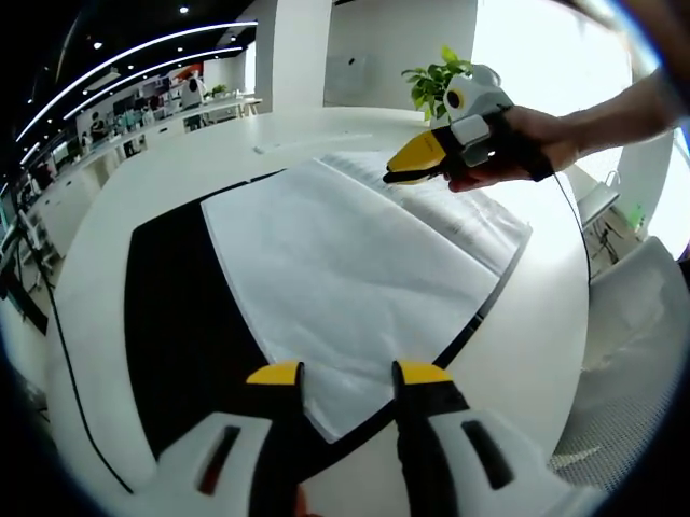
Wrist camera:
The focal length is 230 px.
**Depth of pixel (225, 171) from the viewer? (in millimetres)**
321 millimetres

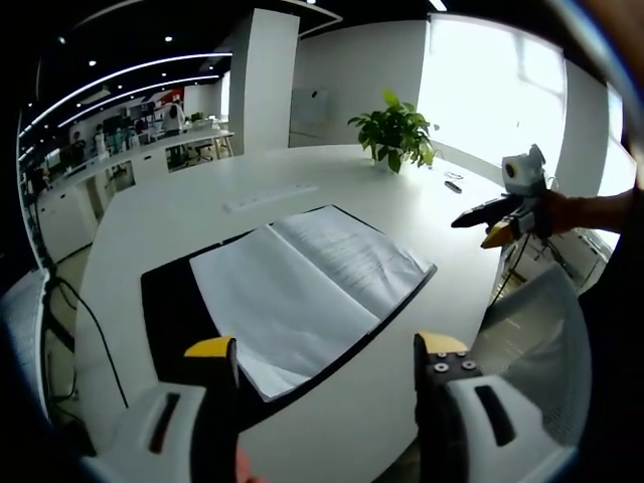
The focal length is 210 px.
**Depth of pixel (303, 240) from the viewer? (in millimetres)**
404 millimetres

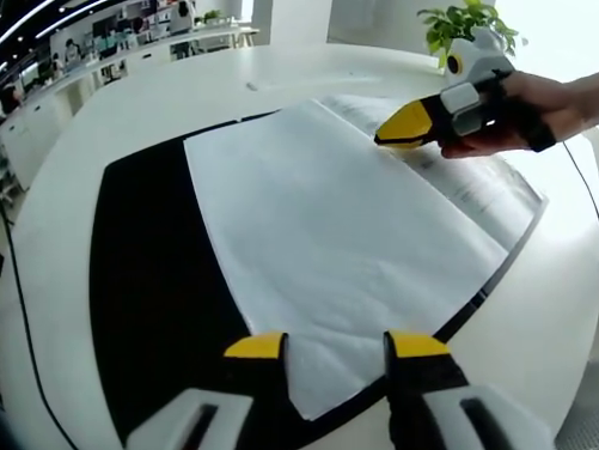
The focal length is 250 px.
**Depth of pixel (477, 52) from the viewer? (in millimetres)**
161 millimetres

